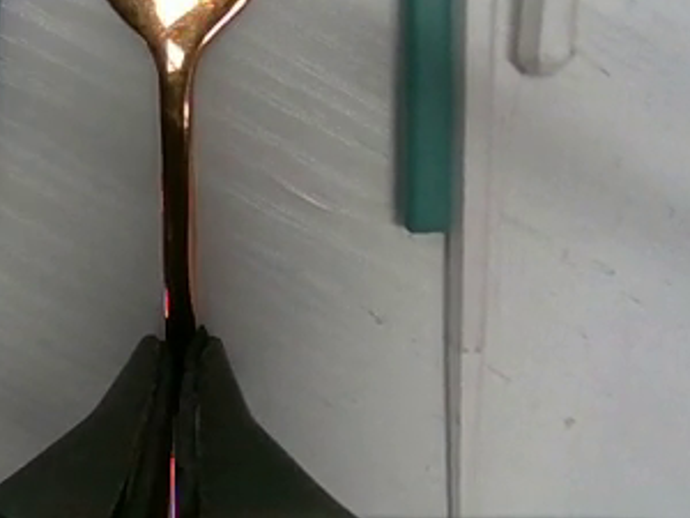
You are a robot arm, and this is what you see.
From the viewpoint of this photo, the spot at pixel <231, 337> is 148 millimetres away.
Of the two, the spot at pixel <525, 33> and the spot at pixel <316, 505>, the one nearest the camera is the spot at pixel <316, 505>.
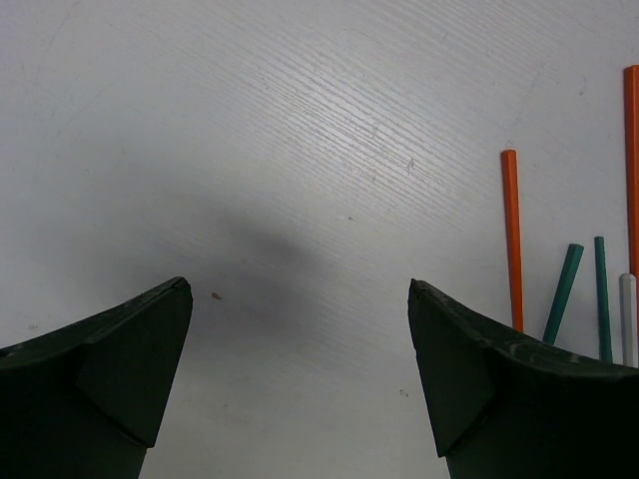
From the viewpoint of this photo, the spot at pixel <436, 202> is 256 millimetres away.
Of the two, the spot at pixel <579, 369> and the spot at pixel <217, 280>, the one nearest the camera is the spot at pixel <579, 369>.
